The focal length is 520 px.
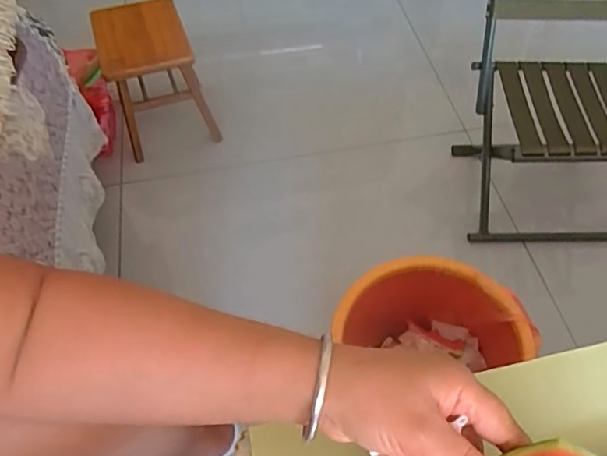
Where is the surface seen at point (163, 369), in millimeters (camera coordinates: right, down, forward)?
(-82, 84, 323)

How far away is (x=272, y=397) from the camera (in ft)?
1.00

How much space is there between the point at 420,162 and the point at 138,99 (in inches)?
25.28

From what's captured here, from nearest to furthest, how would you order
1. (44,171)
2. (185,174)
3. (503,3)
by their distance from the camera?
(44,171) < (503,3) < (185,174)

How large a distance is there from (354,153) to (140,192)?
496mm

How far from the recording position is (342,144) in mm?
1241

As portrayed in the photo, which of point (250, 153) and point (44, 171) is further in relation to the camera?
point (250, 153)

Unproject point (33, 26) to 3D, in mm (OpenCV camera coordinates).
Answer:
(-420, -319, 879)

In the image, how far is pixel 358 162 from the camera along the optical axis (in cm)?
125.3

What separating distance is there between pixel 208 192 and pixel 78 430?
86.2 centimetres

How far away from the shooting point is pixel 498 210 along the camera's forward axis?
1412 mm

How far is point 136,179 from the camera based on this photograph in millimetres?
1203

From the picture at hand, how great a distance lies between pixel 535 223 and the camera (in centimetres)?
137.1

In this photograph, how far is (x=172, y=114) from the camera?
3.896 feet

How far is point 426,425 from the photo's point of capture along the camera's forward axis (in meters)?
0.27

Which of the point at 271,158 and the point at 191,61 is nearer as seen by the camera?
the point at 191,61

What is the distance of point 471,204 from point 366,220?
0.852 ft

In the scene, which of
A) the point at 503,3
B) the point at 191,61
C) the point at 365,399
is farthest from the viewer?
the point at 191,61

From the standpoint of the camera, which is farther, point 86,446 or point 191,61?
point 191,61

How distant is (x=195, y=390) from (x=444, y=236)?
3.377ft

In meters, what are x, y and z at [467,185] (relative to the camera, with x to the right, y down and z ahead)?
(0.397, -0.103, 1.222)

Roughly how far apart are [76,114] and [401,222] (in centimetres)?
74.2

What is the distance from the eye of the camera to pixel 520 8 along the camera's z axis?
3.054 feet
